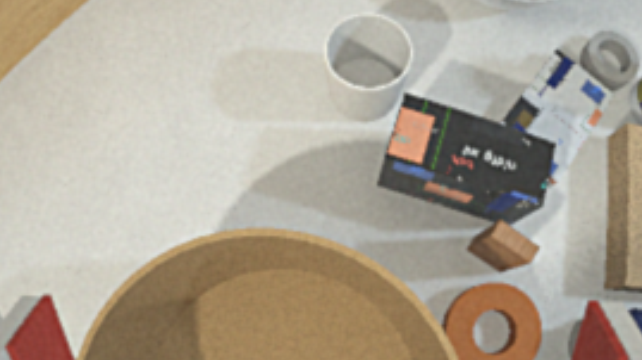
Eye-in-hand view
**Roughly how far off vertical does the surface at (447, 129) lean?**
About 90°

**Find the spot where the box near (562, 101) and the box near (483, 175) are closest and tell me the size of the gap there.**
About 0.006m

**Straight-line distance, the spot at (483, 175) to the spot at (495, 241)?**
About 0.043m

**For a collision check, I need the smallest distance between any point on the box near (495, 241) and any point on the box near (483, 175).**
About 0.014m

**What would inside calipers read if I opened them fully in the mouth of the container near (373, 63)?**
About 0.056m

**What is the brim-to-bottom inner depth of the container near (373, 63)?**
About 0.062m

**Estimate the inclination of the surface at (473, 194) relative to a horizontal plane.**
About 89°

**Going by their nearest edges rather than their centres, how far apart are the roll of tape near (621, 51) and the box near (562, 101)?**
About 0.007m

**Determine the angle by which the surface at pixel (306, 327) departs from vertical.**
About 90°

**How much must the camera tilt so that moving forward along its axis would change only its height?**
About 15°

